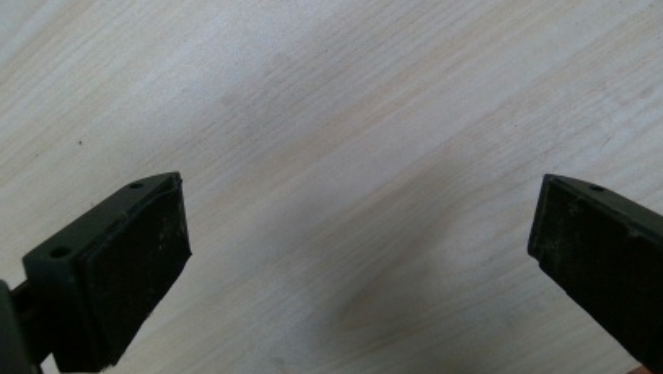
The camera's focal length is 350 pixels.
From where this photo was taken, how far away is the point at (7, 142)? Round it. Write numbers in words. Fourteen centimetres
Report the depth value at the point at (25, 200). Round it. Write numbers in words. Fourteen centimetres
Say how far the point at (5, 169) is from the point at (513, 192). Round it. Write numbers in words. Twenty centimetres
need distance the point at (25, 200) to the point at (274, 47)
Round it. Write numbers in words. Twelve centimetres
